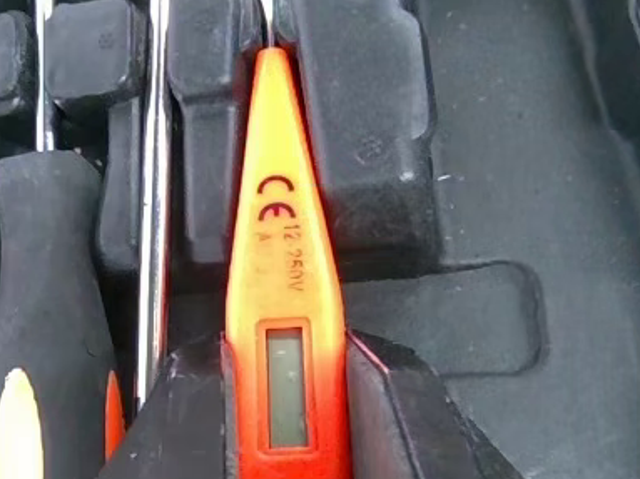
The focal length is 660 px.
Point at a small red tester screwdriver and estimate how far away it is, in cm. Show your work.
Position in the image: (286, 369)
Edge pixels: (226, 339), (344, 335)
Span in pixels = √((344 − 226)² + (339 − 335)²) = 118 px
Actual span ≈ 1.7 cm
Depth = focal length × actual span ÷ span in pixels = 660 × 1.7 ÷ 118 = 9.5 cm
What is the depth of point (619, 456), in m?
0.102
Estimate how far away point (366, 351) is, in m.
0.090
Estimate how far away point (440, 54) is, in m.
0.120
